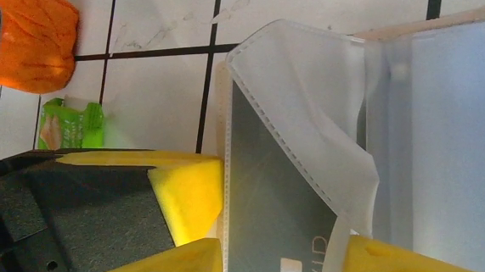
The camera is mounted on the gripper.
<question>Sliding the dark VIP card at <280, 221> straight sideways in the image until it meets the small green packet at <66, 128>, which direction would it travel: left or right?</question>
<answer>left</answer>
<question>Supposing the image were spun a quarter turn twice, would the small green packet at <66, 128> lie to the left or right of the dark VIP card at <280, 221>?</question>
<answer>right</answer>
